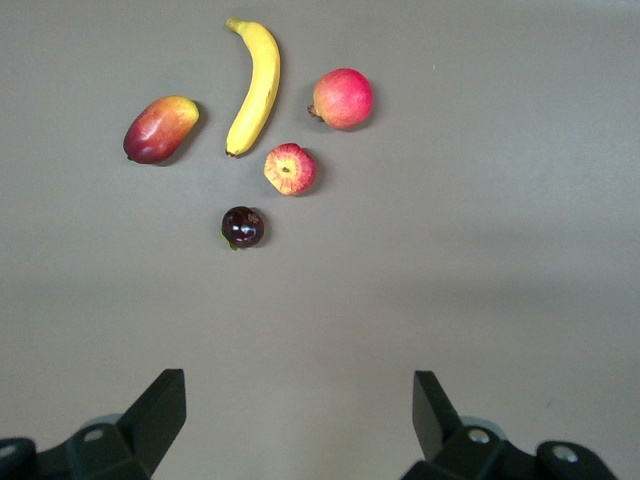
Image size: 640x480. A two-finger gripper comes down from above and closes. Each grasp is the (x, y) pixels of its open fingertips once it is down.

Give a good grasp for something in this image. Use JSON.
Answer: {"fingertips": [[332, 132], [357, 67]]}

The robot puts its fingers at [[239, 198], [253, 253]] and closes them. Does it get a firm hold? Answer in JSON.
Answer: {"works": true}

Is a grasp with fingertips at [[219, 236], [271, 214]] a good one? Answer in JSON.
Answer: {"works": true}

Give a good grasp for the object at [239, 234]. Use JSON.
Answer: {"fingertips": [[236, 200], [253, 253]]}

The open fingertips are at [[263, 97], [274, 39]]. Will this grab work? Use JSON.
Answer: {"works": false, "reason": "too_narrow"}

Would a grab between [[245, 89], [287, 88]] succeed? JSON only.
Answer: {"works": true}

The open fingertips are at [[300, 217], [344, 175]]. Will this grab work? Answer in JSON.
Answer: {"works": false, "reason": "misses"}

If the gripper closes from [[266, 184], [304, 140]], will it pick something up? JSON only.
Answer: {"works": true}

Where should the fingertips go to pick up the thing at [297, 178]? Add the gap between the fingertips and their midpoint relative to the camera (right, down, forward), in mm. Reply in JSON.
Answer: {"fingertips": [[283, 200], [302, 139]], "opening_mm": 88, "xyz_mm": [-43, -103, 540]}

